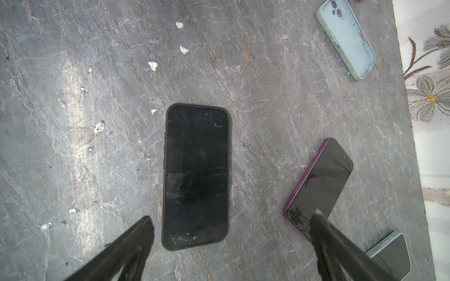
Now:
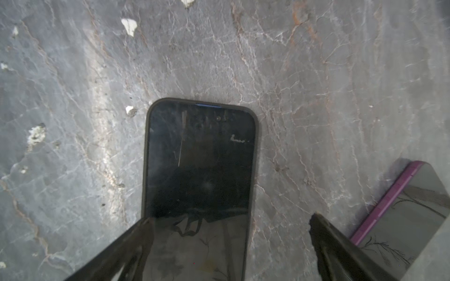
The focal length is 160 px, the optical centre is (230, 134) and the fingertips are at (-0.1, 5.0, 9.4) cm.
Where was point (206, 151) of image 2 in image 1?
[200, 133]
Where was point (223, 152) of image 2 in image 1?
[210, 133]
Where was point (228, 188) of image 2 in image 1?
[214, 154]
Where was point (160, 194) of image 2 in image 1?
[175, 158]
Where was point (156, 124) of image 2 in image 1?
[171, 117]
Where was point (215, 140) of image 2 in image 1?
[205, 126]
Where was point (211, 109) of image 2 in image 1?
[202, 108]
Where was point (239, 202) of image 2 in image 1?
[222, 163]
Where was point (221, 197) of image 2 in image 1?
[210, 159]
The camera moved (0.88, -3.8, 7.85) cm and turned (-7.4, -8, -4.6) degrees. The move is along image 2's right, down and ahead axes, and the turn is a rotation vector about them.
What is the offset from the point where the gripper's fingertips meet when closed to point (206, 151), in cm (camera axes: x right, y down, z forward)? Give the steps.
Same point in image 1: (200, 133)
Lens distortion: small
With the camera's turn undone = (200, 133) rotated by (7.4, 8, 4.6) degrees = (224, 111)
Shift in y = 111 − 151 = -40 px
Pixels from centre = 111 − 134 = -23 px
Depth = (focal length × move down − pixels from centre × move ahead) / shift = (160 × (-3.8) − (-23) × 7.85) / (-40) = (-608 − (-180.55)) / (-40) = -427.45 / (-40) = 10.7 cm
Right of the camera = (x − centre x) × depth / focal length = (206 − 230) × 10.7 / 160 = -1.6 cm
Down from the camera = (y − centre y) × depth / focal length = (151 − 134) × 10.7 / 160 = 1.1 cm
From the fingertips = (right, down, depth) − fingertips = (-1.6, 1.1, 10.7) − (-0.1, 5.0, 9.4) = (-1.5, -3.9, 1.3) cm
Between the fingers? no
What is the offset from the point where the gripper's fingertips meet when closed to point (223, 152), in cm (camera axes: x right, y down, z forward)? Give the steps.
Same point in image 1: (210, 133)
Lens distortion: small
With the camera's turn undone = (210, 133) rotated by (7.4, 8, 4.6) degrees = (233, 112)
Shift in y = 112 − 152 = -40 px
Pixels from centre = 112 − 134 = -22 px
Depth = (focal length × move down − pixels from centre × move ahead) / shift = (160 × (-3.8) − (-22) × 7.85) / (-40) = (-608 − (-172.7)) / (-40) = -435.3 / (-40) = 10.9 cm
Right of the camera = (x − centre x) × depth / focal length = (223 − 230) × 10.9 / 160 = -0.5 cm
Down from the camera = (y − centre y) × depth / focal length = (152 − 134) × 10.9 / 160 = 1.2 cm
From the fingertips = (right, down, depth) − fingertips = (-0.5, 1.2, 10.9) − (-0.1, 5.0, 9.4) = (-0.4, -3.8, 1.5) cm
Between the fingers? no
